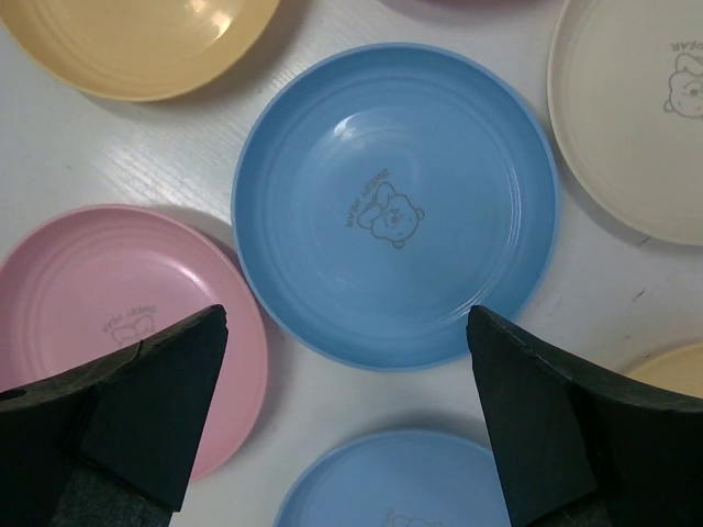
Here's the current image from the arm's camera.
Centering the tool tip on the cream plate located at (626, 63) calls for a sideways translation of seventeen centimetres right.
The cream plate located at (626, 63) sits twenty-six centimetres from the camera.
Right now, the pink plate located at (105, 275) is twenty-three centimetres from the gripper tips.
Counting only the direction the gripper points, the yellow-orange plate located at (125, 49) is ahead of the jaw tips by twenty-one centimetres.
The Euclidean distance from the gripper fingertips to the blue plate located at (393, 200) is fifteen centimetres.
